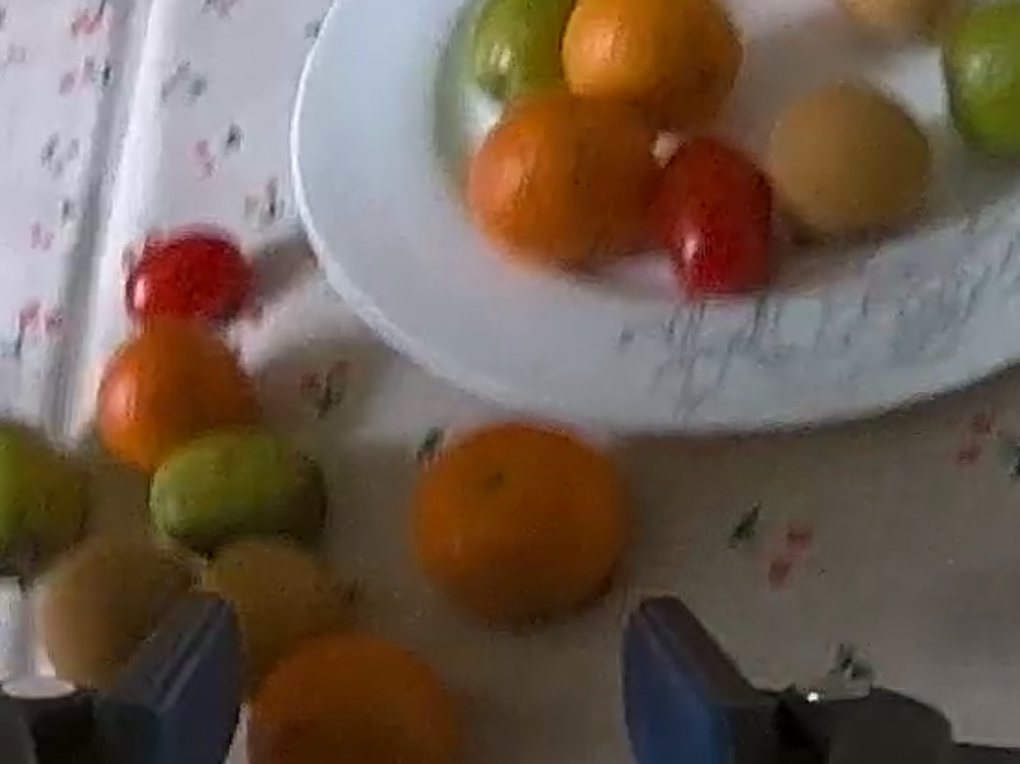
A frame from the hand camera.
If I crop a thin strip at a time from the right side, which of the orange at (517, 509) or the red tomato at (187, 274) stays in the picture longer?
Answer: the red tomato
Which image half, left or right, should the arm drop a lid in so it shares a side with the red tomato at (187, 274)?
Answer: left
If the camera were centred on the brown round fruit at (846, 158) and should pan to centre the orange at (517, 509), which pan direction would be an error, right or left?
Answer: right
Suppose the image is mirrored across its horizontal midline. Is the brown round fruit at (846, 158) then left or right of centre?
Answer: right
